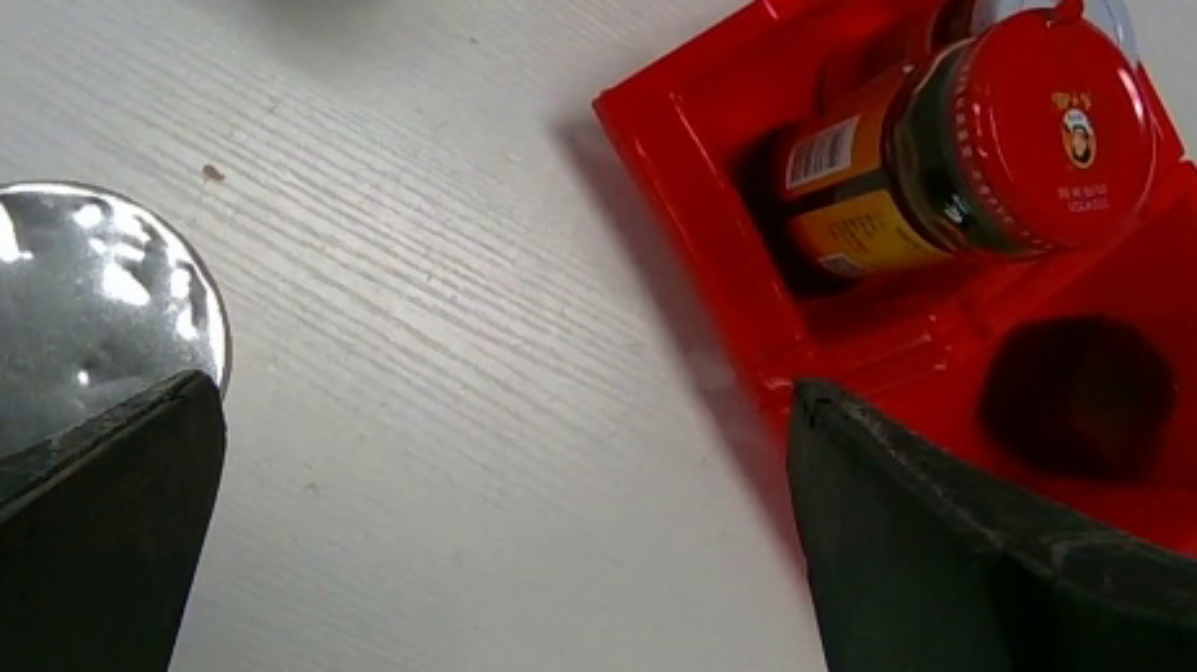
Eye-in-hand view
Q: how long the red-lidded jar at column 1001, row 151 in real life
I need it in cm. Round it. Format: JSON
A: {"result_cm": 11}
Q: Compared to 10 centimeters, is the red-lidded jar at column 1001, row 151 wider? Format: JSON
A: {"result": false}
